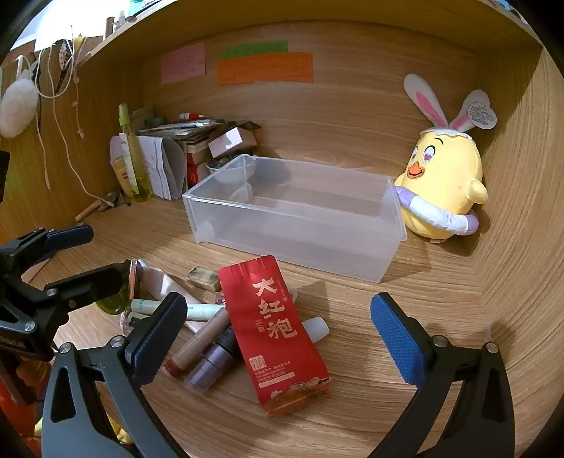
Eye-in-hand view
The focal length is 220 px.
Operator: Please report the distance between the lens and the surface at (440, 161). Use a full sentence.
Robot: The camera is separated from the surface at (440, 161) by 22.0 centimetres.
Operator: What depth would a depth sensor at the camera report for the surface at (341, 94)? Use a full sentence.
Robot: From where the picture was taken, the surface at (341, 94) is about 32.8 centimetres away.
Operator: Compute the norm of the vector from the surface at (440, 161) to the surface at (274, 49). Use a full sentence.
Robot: The surface at (440, 161) and the surface at (274, 49) sit about 35.3 centimetres from each other.
